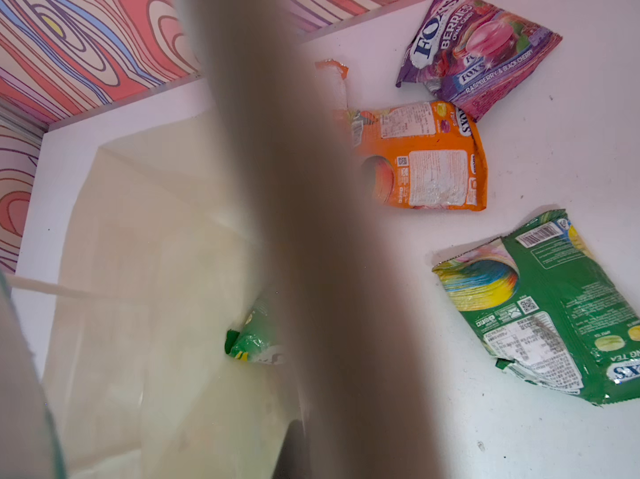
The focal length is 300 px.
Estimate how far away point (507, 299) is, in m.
0.273
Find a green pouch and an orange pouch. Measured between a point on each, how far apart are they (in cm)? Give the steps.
Green pouch: pixel (547, 313), depth ~ 25.9 cm
Orange pouch: pixel (417, 145), depth ~ 33.2 cm
Gap in the image plane ~ 18.5 cm
Depth gap = 33.2 - 25.9 = 7.3 cm
Total distance = sqrt(gap in the image plane**2 + depth gap**2) = sqrt(18.5**2 + 7.3**2) = 19.9 cm
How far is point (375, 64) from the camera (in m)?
0.413
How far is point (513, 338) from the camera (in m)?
0.263
